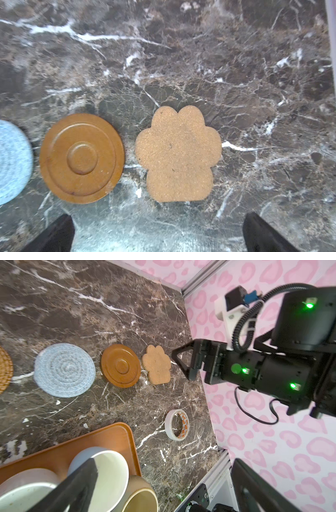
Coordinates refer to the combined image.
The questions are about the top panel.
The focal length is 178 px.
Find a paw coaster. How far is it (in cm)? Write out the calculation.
Pixel: (178, 153)
Opposite edges: (135, 154), (221, 152)
Apparent size = √((221 − 135)² + (154 − 152)²) = 86 px
True size ≈ 11.6 cm
Distance = focal length × true size / apparent size = 178 × 11.6 / 86 = 24.0 cm
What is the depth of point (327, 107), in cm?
25.7
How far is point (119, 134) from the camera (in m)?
0.244
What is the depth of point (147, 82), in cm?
24.9
